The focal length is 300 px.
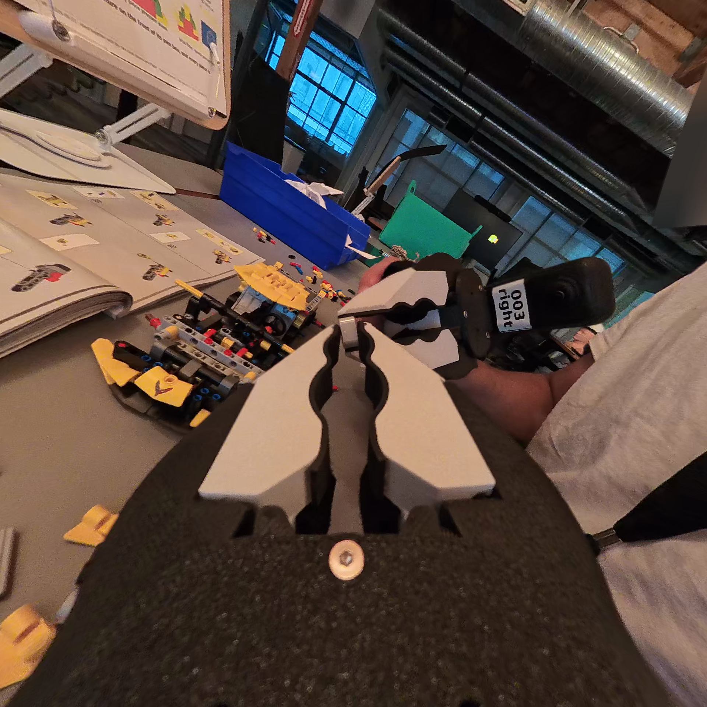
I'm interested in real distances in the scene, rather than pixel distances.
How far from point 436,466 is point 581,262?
0.194 m

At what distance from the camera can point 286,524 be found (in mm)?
58

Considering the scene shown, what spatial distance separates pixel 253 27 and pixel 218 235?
0.557 meters

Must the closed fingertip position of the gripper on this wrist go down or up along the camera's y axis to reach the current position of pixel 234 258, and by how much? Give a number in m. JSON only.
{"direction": "up", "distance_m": 0.119}

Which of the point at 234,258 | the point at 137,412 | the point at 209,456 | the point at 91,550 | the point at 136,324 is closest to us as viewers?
the point at 209,456

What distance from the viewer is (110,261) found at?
26.2 centimetres

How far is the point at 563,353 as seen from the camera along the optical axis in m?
3.160

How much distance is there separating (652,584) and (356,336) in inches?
9.34

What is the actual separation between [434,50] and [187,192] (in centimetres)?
589.8

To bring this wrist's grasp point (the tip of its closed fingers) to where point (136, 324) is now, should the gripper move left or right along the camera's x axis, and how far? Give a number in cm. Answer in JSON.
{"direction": "left", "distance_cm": 17.1}

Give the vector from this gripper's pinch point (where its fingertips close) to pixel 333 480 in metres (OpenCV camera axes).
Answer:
(-0.015, 0.107, 0.064)

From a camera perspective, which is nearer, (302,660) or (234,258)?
(302,660)

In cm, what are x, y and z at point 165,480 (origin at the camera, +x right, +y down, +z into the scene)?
(-4.2, 2.8, 6.6)

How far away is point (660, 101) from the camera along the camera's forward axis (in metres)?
2.541

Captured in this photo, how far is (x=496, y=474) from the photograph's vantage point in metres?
0.068

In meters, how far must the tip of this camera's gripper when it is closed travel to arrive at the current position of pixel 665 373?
0.277

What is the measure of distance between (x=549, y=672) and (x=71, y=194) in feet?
1.585

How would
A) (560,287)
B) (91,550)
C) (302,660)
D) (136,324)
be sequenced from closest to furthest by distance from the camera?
(302,660) → (91,550) → (560,287) → (136,324)

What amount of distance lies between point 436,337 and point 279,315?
6.39 inches

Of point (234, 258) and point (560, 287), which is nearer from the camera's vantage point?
point (560, 287)

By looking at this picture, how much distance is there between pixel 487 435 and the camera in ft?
0.255

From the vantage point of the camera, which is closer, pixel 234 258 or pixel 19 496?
pixel 19 496

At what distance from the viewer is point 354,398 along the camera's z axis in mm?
314

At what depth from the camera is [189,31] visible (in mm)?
385

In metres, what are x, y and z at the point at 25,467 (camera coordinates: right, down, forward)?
(-0.148, 0.051, 0.134)

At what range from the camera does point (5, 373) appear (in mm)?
158

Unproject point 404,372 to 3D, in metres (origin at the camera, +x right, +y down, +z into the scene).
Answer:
(0.017, 0.006, 0.099)
